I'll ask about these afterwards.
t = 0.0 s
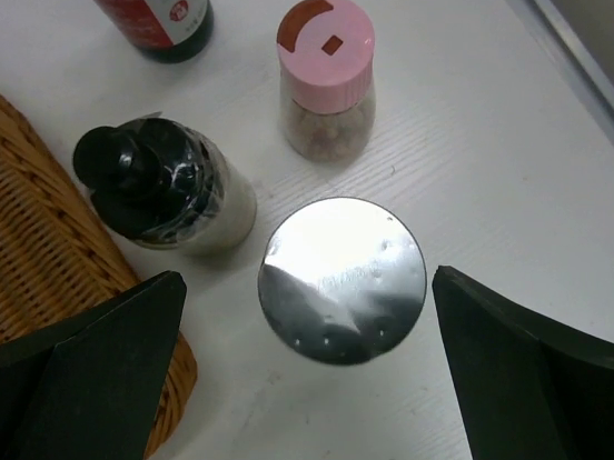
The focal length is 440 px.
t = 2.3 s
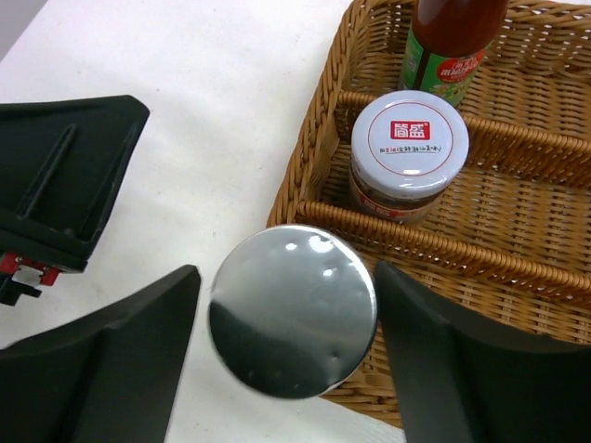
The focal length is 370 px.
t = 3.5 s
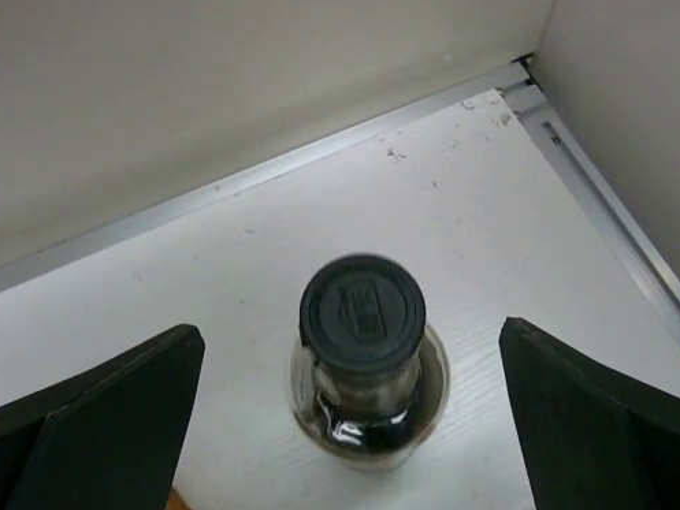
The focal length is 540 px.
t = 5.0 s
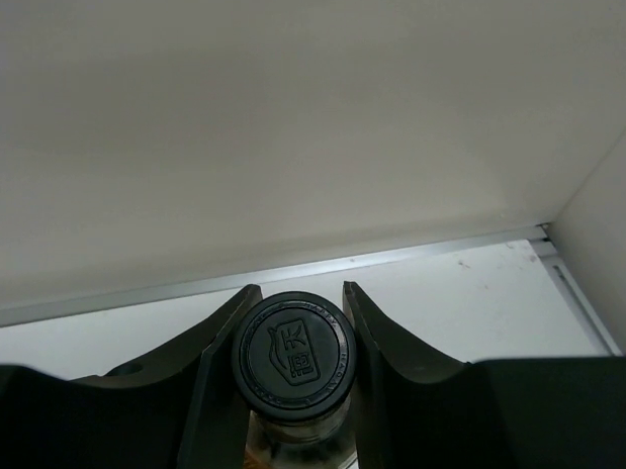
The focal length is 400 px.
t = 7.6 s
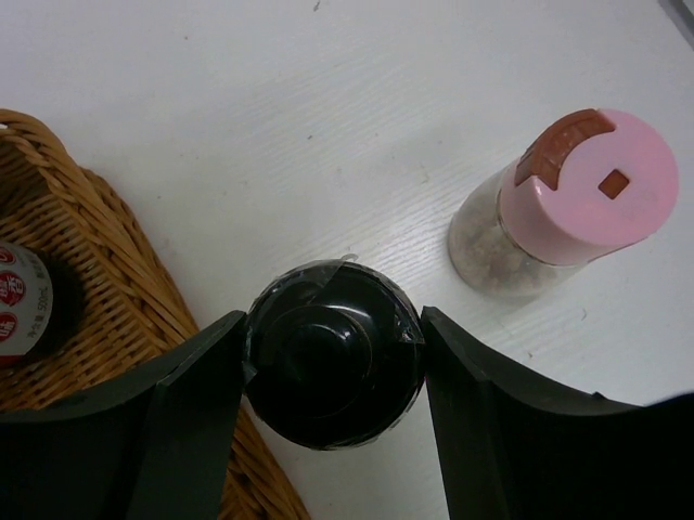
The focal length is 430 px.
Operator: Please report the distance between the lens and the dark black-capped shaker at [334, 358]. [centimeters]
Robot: 11.3 centimetres
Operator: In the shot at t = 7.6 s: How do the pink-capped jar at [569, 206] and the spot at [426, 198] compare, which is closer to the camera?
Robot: The pink-capped jar at [569, 206]
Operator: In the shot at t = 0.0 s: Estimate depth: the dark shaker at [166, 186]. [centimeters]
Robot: 18.8 centimetres
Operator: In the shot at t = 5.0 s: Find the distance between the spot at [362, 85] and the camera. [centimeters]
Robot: 34.5 centimetres
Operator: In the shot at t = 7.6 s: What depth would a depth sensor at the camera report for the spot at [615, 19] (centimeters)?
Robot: 26.1 centimetres
